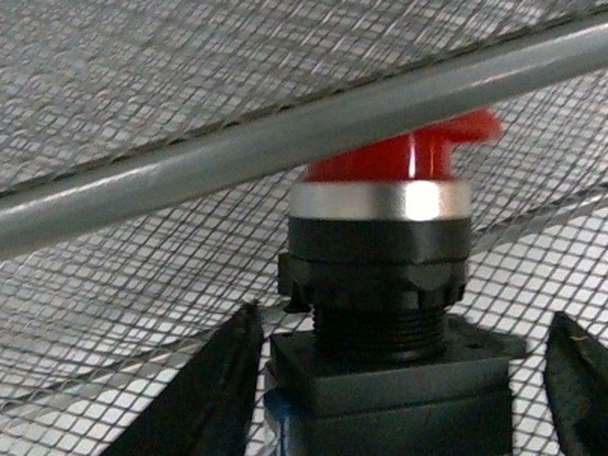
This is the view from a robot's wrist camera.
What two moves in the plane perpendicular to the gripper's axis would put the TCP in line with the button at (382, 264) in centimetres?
0.3 centimeters left; 1.4 centimeters up
